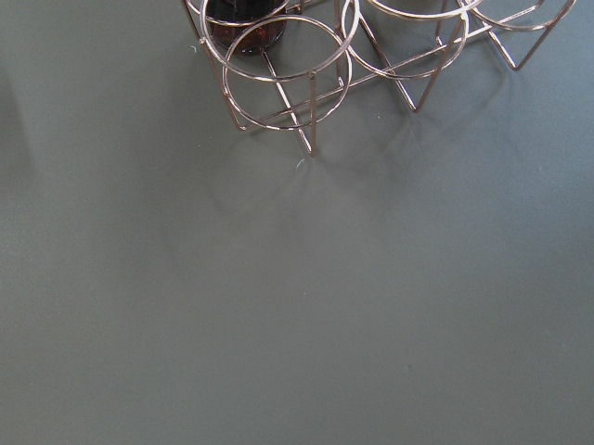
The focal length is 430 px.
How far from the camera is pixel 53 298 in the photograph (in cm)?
32.8

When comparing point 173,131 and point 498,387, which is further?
point 173,131

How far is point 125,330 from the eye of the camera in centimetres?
32.0

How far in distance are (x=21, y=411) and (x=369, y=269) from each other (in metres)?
0.273

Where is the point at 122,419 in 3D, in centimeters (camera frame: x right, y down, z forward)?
(-12.4, 13.8, 30.6)

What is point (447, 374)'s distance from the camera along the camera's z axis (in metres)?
0.303

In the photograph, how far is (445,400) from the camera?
0.299 m

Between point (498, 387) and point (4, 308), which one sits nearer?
point (498, 387)

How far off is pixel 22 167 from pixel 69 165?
39 millimetres

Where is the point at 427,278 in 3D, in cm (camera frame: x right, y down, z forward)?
(9.6, 4.0, 31.8)

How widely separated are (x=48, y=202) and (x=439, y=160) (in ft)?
1.025

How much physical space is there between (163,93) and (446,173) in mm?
241

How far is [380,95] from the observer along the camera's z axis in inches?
13.92

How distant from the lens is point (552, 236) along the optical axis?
1.051 feet

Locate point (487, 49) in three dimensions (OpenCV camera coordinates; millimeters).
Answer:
(158, -146, 358)

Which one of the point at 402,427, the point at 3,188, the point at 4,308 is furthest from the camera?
the point at 3,188

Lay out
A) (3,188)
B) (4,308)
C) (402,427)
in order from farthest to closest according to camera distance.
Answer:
1. (3,188)
2. (4,308)
3. (402,427)

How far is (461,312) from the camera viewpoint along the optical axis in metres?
0.311

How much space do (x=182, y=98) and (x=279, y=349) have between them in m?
0.218

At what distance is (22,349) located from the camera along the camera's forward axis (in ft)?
1.051

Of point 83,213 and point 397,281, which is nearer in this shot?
point 397,281

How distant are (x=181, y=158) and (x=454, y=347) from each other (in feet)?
0.826

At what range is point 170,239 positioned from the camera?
0.334 m
